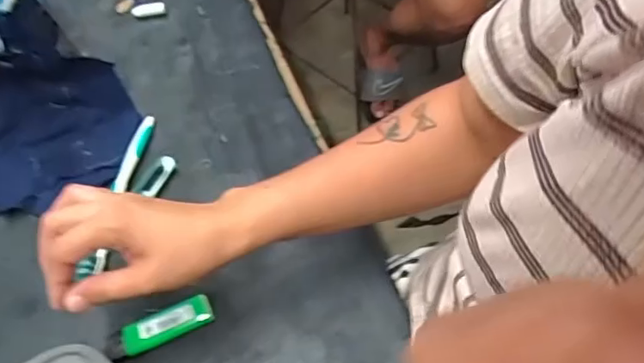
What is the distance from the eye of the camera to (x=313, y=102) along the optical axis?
153.8 cm

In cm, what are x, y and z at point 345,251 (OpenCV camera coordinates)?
(1.9, 5.8, 45.4)

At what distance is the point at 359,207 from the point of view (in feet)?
1.242

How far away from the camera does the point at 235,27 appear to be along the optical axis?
60.1cm

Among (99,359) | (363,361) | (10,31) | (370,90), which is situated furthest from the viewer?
(370,90)

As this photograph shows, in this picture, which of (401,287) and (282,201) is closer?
(282,201)

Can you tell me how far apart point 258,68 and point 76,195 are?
257 millimetres

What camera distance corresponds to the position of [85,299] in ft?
1.129

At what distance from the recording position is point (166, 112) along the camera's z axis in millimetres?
543

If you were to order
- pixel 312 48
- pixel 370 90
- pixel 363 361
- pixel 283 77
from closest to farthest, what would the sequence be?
pixel 363 361, pixel 283 77, pixel 370 90, pixel 312 48

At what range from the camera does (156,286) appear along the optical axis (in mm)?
339

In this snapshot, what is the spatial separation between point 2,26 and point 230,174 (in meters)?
0.233

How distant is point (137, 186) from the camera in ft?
1.616

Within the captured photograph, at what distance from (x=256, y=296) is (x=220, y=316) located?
0.106 ft

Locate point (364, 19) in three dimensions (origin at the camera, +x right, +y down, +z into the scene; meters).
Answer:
(0.132, -0.508, 1.740)

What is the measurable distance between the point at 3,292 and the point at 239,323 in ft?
0.663

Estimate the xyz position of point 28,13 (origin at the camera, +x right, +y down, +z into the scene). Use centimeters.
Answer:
(-26.0, -14.9, 48.8)

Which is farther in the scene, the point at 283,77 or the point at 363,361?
the point at 283,77

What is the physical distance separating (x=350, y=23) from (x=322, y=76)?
309 millimetres

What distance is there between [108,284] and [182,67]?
30.1 cm

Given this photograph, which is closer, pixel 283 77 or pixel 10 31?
pixel 10 31

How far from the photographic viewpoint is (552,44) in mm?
256

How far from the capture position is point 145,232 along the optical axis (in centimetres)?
33.4
